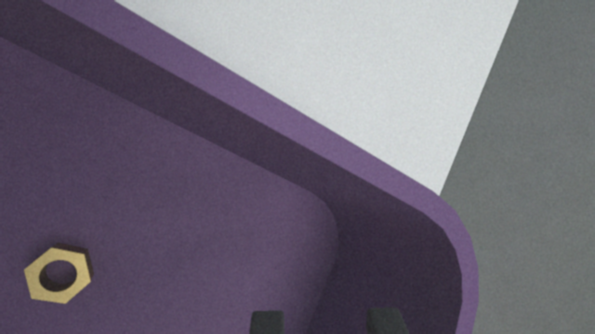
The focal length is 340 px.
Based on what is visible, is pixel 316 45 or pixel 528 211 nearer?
pixel 316 45

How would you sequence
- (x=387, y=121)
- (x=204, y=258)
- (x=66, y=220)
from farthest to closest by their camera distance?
1. (x=387, y=121)
2. (x=204, y=258)
3. (x=66, y=220)

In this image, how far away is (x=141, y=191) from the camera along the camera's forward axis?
0.493ft

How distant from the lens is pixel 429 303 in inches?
4.98

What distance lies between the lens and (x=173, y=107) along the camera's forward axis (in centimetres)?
11.7

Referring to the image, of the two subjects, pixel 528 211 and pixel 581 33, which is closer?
pixel 528 211

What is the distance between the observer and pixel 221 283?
0.165m

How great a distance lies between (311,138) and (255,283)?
10.6 centimetres

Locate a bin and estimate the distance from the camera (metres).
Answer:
(198, 198), 0.160 metres

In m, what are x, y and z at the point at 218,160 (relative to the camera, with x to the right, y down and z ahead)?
(-0.038, -0.003, 0.163)

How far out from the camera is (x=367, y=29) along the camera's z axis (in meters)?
0.200

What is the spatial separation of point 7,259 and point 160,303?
0.060 m

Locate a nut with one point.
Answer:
(54, 289)

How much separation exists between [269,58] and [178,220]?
0.092m

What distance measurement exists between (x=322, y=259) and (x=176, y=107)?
0.375ft

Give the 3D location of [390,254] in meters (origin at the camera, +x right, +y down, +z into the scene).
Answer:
(0.041, 0.038, 0.149)

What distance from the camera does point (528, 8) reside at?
72.9cm

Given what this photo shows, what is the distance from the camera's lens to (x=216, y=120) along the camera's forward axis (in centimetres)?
10.7

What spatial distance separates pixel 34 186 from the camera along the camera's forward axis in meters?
0.135
